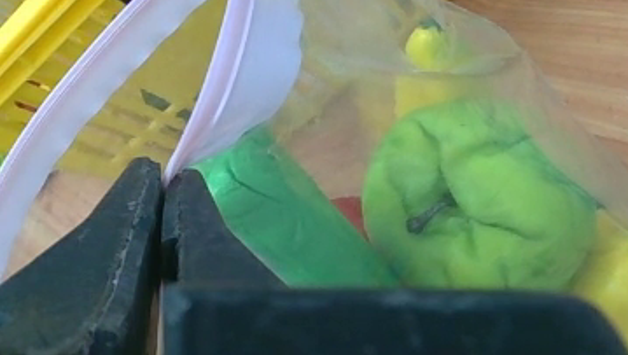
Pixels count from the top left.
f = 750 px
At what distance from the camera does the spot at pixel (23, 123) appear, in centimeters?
Approx. 36.4 cm

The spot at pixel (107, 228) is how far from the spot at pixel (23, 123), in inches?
Approx. 11.3 in

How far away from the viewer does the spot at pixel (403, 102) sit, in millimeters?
Approx. 237 mm

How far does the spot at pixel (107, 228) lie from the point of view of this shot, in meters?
Approx. 0.105 m

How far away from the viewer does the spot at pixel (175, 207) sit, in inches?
Approx. 4.5 in

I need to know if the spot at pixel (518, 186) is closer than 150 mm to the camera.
No

